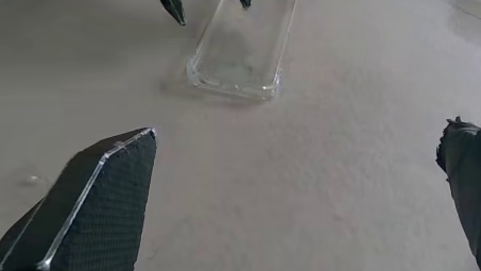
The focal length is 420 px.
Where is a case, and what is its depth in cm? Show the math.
Pixel: (240, 43)
Edges: (206, 26), (285, 45)
Size in the image = sqrt((285 - 206)**2 + (45 - 26)**2) = 81 px
True size ~ 6.0 cm
Distance from the camera = focal length * true size / size in the image = 420 * 6.0 / 81 = 31.1 cm
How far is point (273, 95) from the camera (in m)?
0.265
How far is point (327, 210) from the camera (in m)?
0.215
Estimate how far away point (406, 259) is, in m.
0.199
